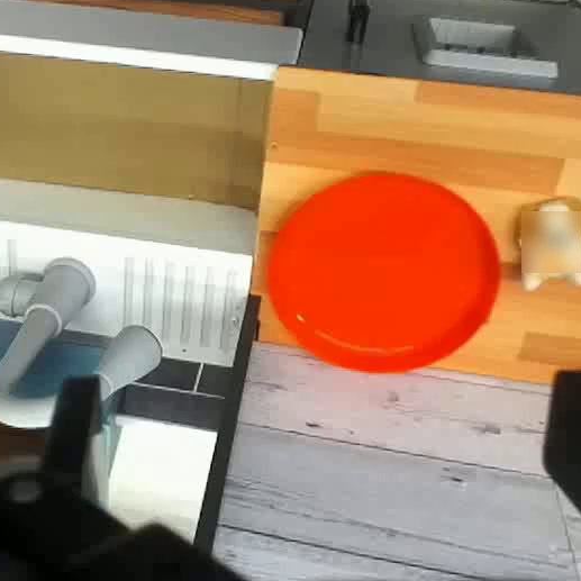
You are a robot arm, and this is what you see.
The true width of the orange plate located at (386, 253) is 0.185 m.
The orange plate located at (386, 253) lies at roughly 0.682 m from the camera.
